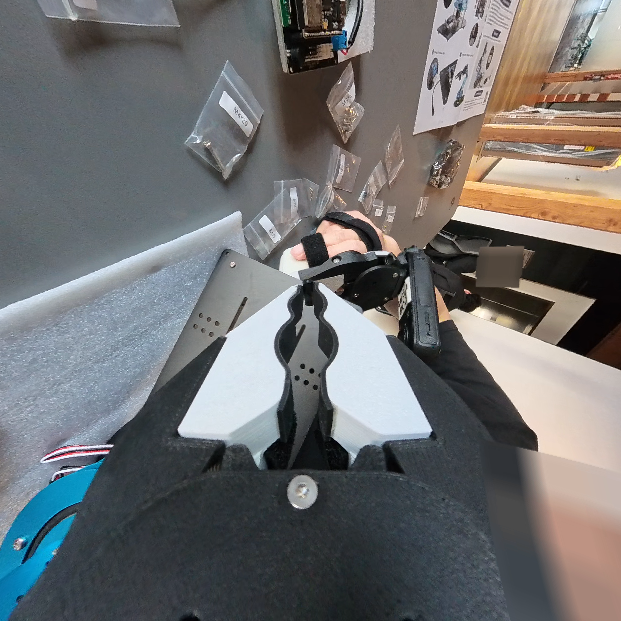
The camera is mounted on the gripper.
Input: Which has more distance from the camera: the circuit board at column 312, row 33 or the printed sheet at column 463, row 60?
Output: The printed sheet is farther.
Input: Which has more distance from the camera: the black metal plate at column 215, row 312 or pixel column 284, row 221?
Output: Pixel column 284, row 221 is farther.
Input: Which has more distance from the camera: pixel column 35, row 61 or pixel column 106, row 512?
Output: Pixel column 35, row 61 is farther.
